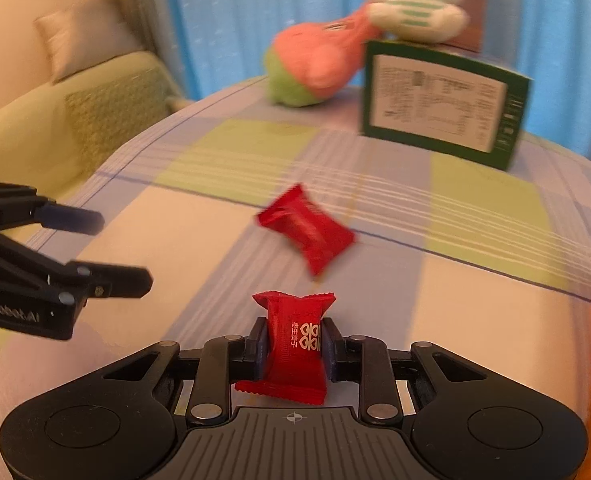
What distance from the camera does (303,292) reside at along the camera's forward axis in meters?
0.200

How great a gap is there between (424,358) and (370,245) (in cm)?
15.5

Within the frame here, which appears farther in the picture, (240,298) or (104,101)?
(104,101)

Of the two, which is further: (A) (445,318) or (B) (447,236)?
(B) (447,236)

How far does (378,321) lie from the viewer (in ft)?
0.590

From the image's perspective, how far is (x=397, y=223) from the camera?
0.241 meters

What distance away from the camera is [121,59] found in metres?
0.937

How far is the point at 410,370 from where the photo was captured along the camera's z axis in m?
0.082

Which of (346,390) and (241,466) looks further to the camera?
(346,390)

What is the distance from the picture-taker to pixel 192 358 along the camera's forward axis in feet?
0.274

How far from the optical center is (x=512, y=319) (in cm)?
16.8

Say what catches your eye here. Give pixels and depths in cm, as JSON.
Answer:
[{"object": "sofa", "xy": [54, 107], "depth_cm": 77.1}, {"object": "blurred packet", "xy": [307, 232], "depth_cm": 20.7}]

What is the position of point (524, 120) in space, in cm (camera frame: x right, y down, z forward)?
(26.4, -14.1, 25.2)

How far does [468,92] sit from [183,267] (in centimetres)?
33.9

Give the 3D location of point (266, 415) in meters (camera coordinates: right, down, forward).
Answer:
(-0.006, 0.036, 0.054)

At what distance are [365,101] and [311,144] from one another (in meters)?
0.086

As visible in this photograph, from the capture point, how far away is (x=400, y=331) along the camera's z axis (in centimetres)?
17.4

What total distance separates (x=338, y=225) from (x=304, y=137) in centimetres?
18.3
